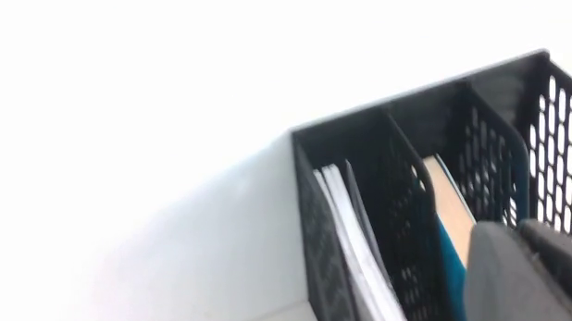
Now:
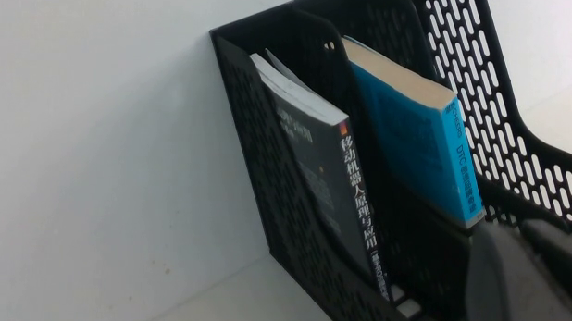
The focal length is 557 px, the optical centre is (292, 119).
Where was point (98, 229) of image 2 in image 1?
[149, 288]
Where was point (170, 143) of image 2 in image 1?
[232, 221]
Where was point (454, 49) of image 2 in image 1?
[550, 171]
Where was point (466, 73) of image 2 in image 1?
[554, 199]
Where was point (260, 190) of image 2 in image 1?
[310, 266]
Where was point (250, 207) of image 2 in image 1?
[296, 268]
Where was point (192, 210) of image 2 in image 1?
[240, 271]
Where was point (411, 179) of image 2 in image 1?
out of view
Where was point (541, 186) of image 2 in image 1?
out of view
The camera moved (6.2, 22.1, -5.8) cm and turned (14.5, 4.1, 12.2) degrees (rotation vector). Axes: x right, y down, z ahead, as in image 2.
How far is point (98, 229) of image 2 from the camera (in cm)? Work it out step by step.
Match in image 1: (149, 288)
Lens distortion: small
Without the rotation = (149, 288) rotated by (-14.5, -4.1, -12.2) degrees = (146, 500)
Shift in y = 500 − 229 = 271 px
Pixels from centre = 500 − 119 = 381 px
Depth = (focal length × move down − pixels from centre × move ahead) / shift = (557 × 22.1 − 381 × (-5.8)) / 271 = (12309.7 − (-2209.8)) / 271 = 14519.5 / 271 = 53.6 cm
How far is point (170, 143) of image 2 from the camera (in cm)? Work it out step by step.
Match in image 1: (232, 221)
Lens distortion: small
Without the rotation = (232, 221) rotated by (-14.5, -4.1, -12.2) degrees = (226, 394)
Shift in y = 394 − 143 = 251 px
Pixels from centre = 394 − 119 = 275 px
Depth = (focal length × move down − pixels from centre × move ahead) / shift = (557 × 22.1 − 275 × (-5.8)) / 251 = (12309.7 − (-1595)) / 251 = 13904.7 / 251 = 55.4 cm
